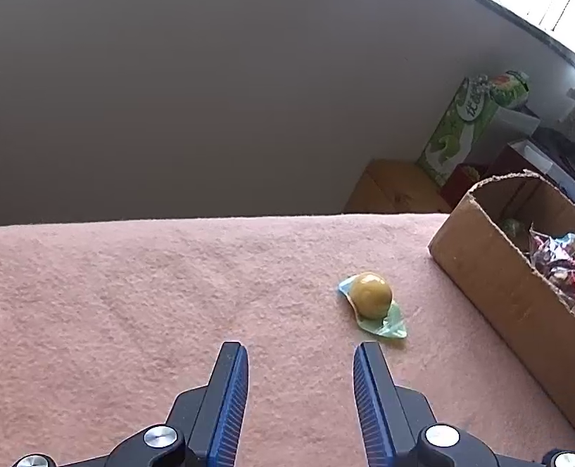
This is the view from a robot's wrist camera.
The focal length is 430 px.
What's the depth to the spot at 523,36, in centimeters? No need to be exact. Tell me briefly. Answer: Depth: 82cm.
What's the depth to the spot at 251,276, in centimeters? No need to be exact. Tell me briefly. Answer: Depth: 26cm.
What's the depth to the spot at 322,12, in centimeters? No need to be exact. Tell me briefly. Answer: Depth: 64cm.
